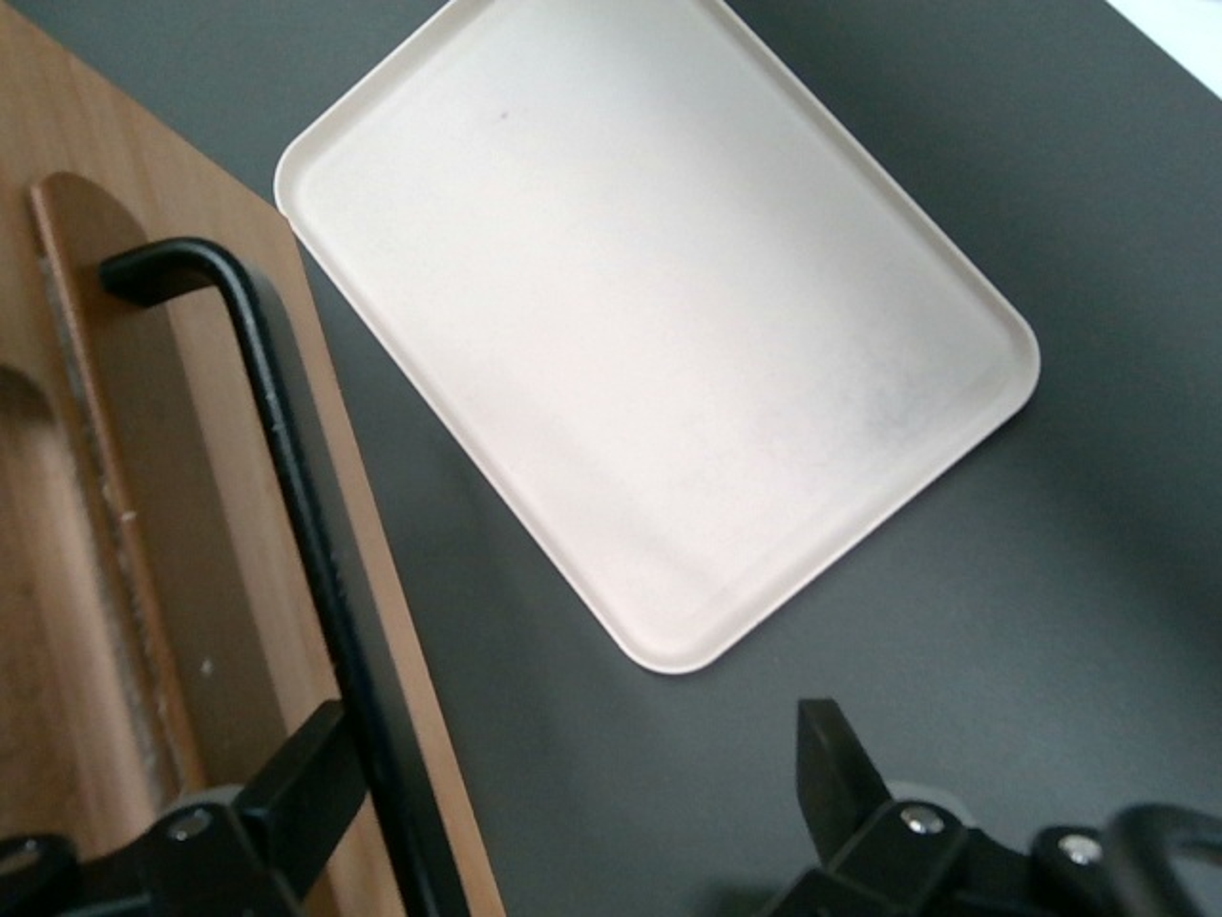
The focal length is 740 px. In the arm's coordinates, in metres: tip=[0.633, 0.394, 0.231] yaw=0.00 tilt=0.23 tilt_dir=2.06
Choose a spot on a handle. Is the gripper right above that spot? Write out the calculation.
Handle: pixel (287, 459)
Where the gripper would land: (655, 591)
Offset right in the image: about -0.052 m
Offset up in the image: about 0.053 m
Image right, in the arm's axes = (cos(yaw), sin(yaw)) = (cos(0.00), sin(0.00)) = (1.000, 0.000)
Image up, in the arm's axes = (-sin(yaw), cos(yaw)) = (0.000, 1.000)
Move = offset right * image right + offset up * image up = -0.052 * (1.000, 0.000) + 0.053 * (0.000, 1.000) = (-0.052, 0.053) m
Target = tip + move = (0.633, 0.394) + (-0.052, 0.053) = (0.581, 0.447) m
Distance to move = sqrt((-0.052)^2 + 0.053^2) = 0.074 m
Lined up (within 0.02 m)? 0.074 >= 0.02, so no
